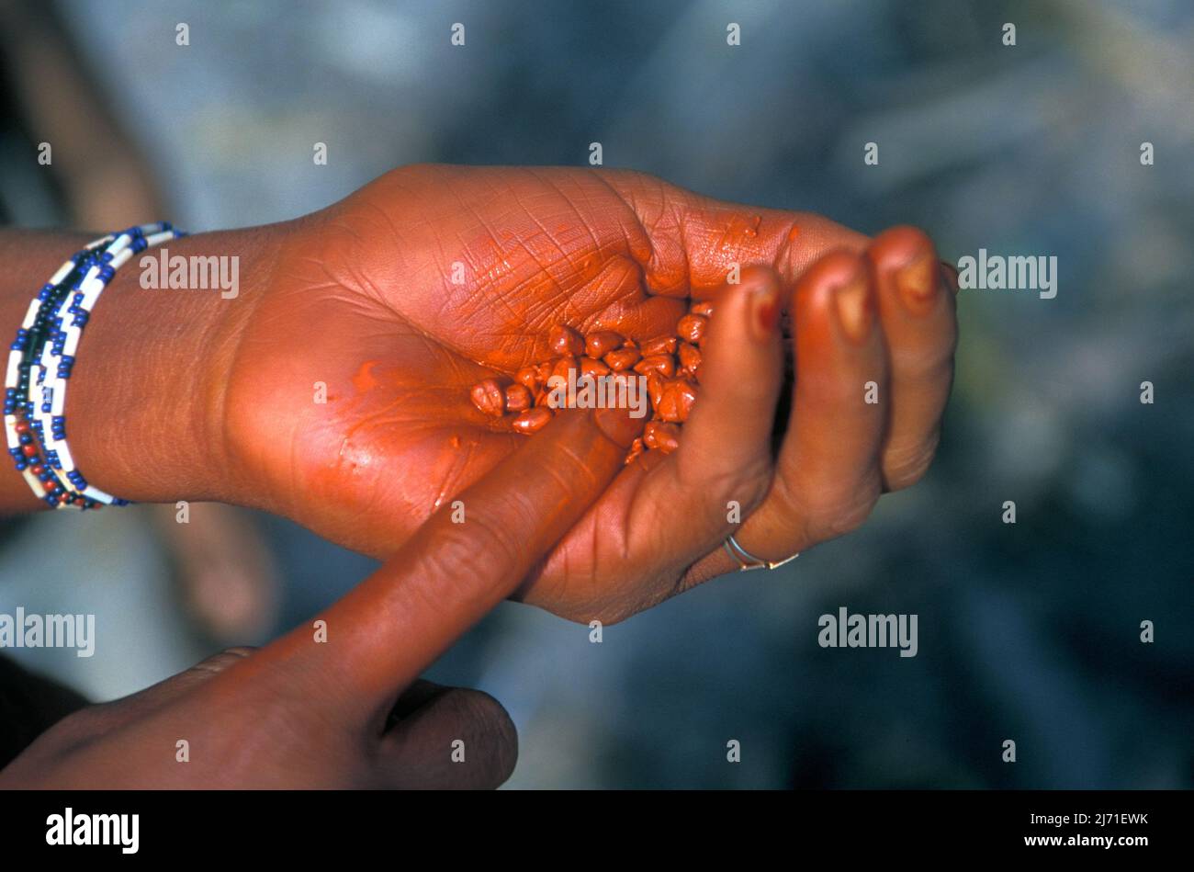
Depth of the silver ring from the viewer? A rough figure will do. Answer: The silver ring sits about 26 cm away.
